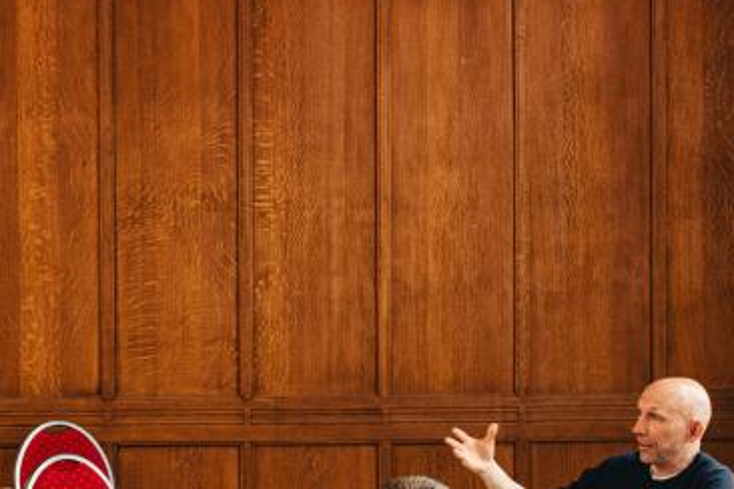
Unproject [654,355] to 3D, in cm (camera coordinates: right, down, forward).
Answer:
(112, 44, 595)

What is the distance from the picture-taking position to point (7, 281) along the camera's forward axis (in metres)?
5.64

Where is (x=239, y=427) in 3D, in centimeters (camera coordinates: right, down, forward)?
(-49, 71, 573)

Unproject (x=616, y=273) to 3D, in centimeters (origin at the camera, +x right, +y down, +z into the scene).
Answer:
(97, 11, 594)

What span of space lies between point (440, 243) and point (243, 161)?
0.83 meters

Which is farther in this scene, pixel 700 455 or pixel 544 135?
pixel 544 135

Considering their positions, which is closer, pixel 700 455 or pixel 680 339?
pixel 700 455

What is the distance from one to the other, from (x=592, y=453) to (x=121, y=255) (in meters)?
2.00

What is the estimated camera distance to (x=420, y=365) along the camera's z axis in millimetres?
5849

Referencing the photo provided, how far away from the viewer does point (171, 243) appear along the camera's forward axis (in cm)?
571

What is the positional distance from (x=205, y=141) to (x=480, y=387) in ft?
4.74

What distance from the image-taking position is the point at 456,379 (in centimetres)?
586

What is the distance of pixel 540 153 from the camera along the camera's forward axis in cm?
591

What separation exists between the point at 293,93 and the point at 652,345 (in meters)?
1.72

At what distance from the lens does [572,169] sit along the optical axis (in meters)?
5.92

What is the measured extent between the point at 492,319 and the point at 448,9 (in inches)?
48.3

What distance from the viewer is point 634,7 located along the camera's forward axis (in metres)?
5.95

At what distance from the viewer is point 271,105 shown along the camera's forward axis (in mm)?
5771

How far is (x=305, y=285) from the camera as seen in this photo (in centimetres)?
579

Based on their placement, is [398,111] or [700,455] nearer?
[700,455]

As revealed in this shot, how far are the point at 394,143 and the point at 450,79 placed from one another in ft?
1.10
